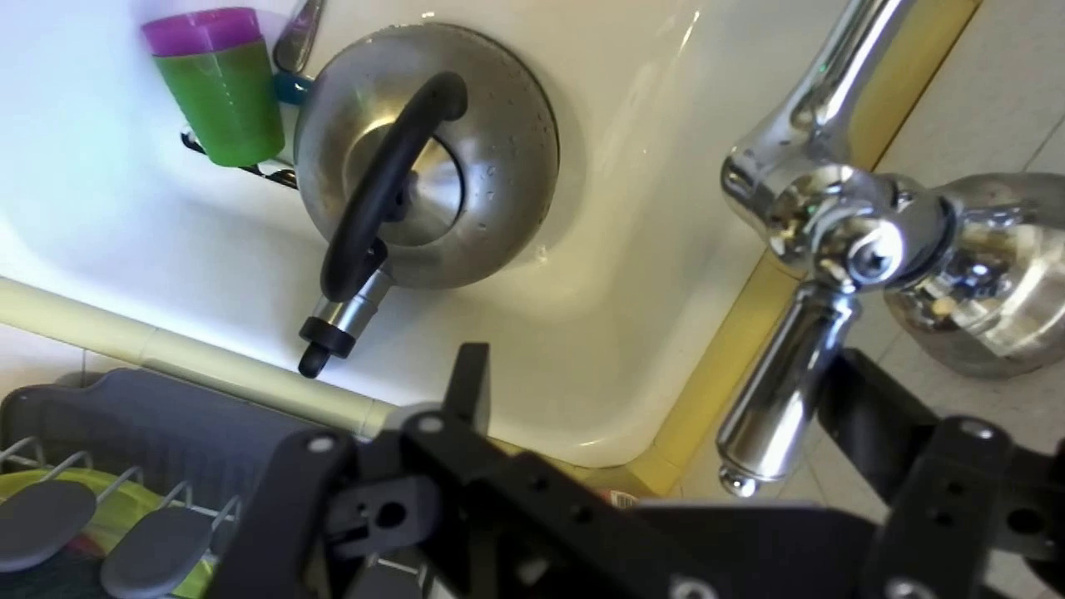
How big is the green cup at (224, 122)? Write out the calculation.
Physical span ~ 8.4 cm
Opposite edges: (210, 52), (233, 166)
Span in the image = sqrt((233 - 210)**2 + (166 - 52)**2) = 116 px
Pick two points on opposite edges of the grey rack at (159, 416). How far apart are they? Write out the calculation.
Physical span ~ 6.0 cm
Opposite edges: (143, 473), (170, 377)
Span in the image = sqrt((170 - 143)**2 + (473 - 377)**2) = 100 px
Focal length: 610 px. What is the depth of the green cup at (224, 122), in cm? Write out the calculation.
Depth = focal length * physical span / span in the image = 610 * 8.4 / 116 = 44.2 cm
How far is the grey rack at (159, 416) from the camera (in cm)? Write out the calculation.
Depth = focal length * physical span / span in the image = 610 * 6.0 / 100 = 36.6 cm
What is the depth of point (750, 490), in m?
0.16
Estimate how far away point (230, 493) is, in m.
0.38
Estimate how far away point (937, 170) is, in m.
0.27
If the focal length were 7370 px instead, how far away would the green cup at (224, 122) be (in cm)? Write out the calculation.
Depth = focal length * physical span / span in the image = 7370 * 8.4 / 116 = 533.7 cm
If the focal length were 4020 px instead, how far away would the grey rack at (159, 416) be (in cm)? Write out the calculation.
Depth = focal length * physical span / span in the image = 4020 * 6.0 / 100 = 241.2 cm
